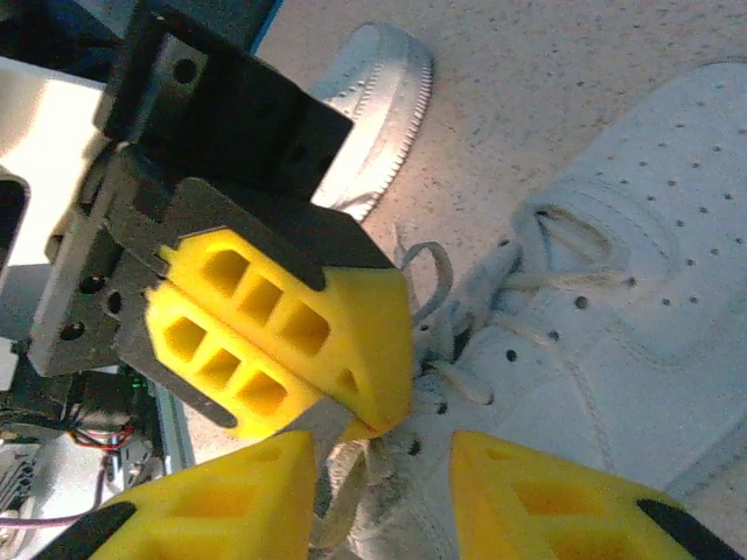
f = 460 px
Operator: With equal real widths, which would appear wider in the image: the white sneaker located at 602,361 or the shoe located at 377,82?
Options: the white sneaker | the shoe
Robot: the white sneaker
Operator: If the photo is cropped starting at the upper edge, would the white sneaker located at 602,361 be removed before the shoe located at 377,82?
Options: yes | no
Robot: no
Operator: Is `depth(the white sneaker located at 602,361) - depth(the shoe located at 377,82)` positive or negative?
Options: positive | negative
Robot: negative
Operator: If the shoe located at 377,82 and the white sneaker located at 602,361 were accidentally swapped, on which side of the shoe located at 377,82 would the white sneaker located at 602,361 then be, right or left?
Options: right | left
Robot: left
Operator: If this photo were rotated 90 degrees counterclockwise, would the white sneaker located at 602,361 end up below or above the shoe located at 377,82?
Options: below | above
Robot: above
